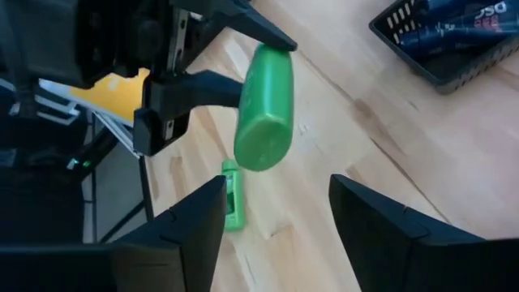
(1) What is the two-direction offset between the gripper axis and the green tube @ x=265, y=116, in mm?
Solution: Left: 7 mm / up: 26 mm.
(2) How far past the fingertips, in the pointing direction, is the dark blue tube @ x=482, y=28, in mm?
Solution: 172 mm.
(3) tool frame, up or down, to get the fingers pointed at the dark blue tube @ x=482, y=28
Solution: Up.
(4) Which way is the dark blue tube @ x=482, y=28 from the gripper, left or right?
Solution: Right.
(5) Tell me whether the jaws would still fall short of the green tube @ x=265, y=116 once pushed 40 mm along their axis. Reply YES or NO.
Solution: NO.
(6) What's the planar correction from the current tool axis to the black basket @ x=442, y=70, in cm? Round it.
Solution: Right: 18 cm / up: 3 cm.
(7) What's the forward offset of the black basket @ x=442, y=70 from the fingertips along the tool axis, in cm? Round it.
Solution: 19 cm.
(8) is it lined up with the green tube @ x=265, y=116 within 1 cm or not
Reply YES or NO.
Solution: NO.
